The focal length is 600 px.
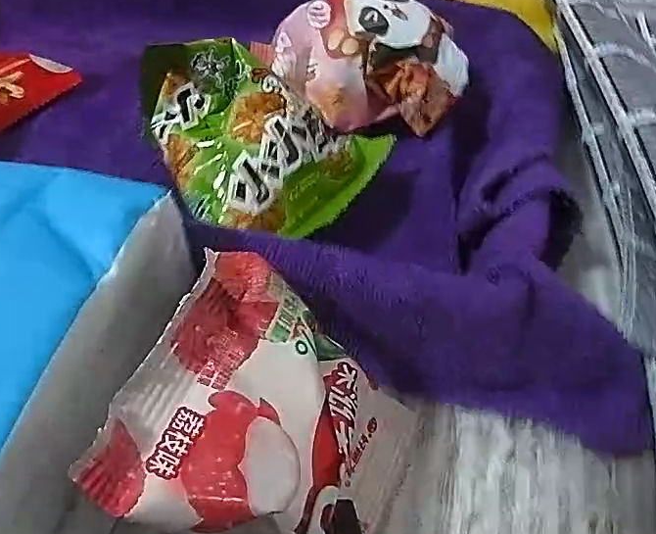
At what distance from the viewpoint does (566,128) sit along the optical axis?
0.827ft

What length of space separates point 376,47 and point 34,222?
13.8cm

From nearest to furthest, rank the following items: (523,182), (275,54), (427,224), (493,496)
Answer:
(493,496), (523,182), (427,224), (275,54)

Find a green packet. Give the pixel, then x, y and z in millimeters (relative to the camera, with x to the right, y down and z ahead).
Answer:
(252,148), at (-20, -33, 165)

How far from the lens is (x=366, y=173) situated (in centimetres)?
18.6

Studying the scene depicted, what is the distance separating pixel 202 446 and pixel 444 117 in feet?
0.56

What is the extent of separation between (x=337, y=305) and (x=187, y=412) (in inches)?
2.17

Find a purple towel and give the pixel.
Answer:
(447, 275)

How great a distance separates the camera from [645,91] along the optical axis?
0.602 ft

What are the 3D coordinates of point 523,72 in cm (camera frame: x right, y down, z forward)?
(7.7, -7.7, 22.0)

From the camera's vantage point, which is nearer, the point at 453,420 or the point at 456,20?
the point at 453,420

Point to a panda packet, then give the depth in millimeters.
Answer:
(370, 58), 205 millimeters

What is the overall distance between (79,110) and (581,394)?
22.5 centimetres

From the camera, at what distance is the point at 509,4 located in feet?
0.97

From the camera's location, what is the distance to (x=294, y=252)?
0.457 ft

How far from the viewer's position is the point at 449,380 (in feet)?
0.49

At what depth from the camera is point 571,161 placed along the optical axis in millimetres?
239

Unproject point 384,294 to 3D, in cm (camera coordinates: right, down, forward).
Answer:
(1.3, 0.6, 13.6)

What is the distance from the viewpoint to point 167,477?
3.41 inches

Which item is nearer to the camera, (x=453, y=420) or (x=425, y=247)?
(x=453, y=420)

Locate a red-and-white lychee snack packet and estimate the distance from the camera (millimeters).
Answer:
[241,421], 96 millimeters
